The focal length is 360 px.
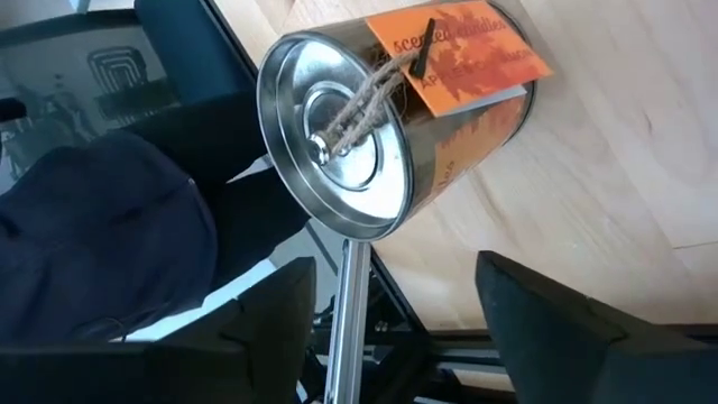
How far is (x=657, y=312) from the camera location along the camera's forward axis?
16.7cm

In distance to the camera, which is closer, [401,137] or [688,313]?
[401,137]

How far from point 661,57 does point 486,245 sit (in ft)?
0.41

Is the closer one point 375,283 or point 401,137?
point 401,137

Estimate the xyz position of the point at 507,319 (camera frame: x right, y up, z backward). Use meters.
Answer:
(0.035, -0.027, -0.086)

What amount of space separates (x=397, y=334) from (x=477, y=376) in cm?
6.9

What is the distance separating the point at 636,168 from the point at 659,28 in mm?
52

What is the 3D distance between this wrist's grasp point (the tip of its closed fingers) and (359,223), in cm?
3.8

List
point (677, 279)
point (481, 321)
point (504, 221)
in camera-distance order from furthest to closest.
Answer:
point (481, 321) > point (504, 221) > point (677, 279)

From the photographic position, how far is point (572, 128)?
0.503 ft

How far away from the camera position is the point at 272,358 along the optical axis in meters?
0.07

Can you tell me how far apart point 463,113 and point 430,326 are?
22.9 centimetres

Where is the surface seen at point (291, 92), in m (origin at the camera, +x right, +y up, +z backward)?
(-0.024, 0.040, -0.130)

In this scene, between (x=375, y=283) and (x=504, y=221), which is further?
(x=375, y=283)

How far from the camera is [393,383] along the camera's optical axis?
0.27m

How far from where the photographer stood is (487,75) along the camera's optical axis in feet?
0.34

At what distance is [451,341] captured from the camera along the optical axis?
275mm

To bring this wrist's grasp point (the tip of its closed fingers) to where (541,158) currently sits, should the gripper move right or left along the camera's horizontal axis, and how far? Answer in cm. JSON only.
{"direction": "right", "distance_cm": 7.4}

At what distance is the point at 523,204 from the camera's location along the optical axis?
18.7cm

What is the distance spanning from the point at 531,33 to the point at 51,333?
0.57 metres

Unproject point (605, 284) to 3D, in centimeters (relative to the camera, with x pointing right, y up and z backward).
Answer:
(12.2, -3.9, -17.8)

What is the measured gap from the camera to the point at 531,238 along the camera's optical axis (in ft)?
0.64

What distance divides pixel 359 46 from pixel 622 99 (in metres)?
0.11

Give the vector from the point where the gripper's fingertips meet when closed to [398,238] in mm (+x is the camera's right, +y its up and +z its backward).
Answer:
(19, -6, -165)

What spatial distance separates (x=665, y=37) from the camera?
0.12 m

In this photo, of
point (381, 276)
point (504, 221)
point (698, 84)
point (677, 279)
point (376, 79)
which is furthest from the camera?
point (381, 276)

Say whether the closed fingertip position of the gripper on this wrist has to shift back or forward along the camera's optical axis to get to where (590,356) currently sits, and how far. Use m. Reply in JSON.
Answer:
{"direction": "back", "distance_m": 0.049}
